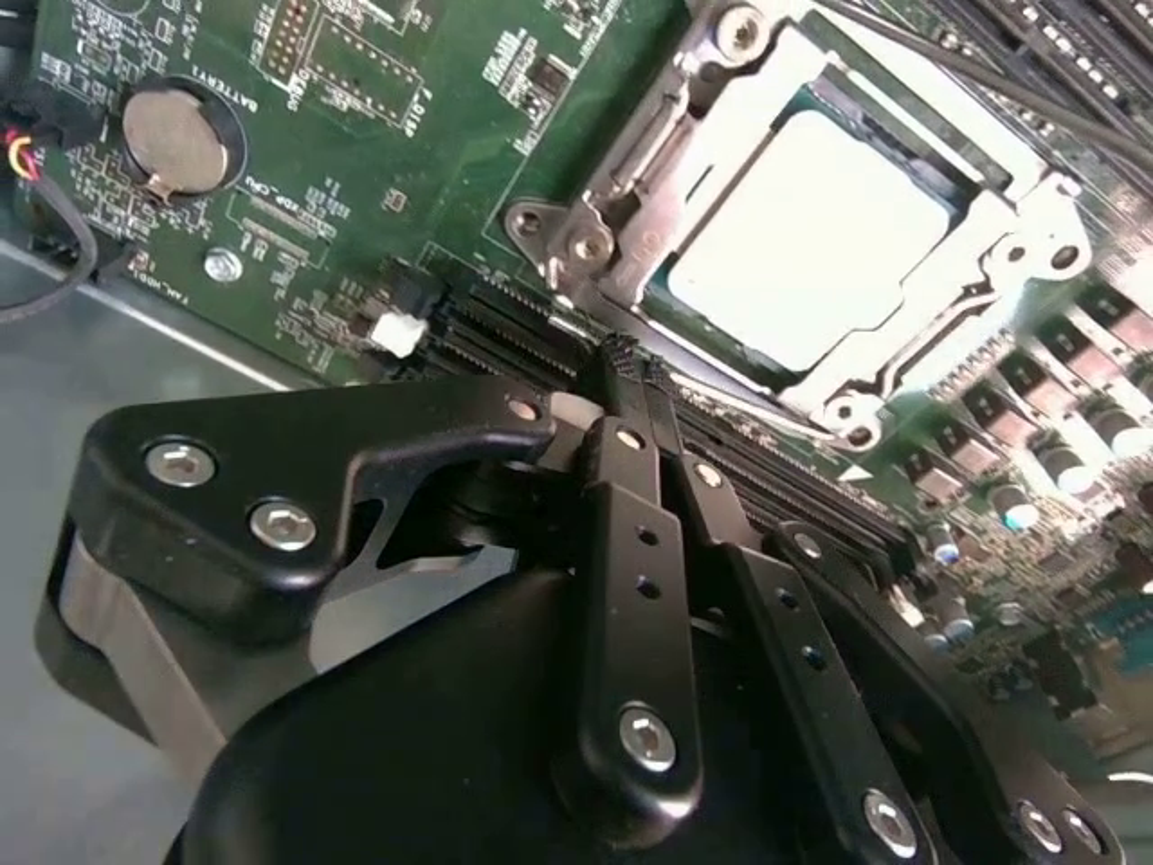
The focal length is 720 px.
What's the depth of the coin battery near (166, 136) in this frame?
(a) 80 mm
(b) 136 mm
b
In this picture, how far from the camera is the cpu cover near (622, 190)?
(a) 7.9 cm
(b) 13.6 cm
b
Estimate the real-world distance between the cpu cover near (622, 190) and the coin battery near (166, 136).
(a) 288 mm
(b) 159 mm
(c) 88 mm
c
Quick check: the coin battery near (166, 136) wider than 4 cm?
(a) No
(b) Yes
a
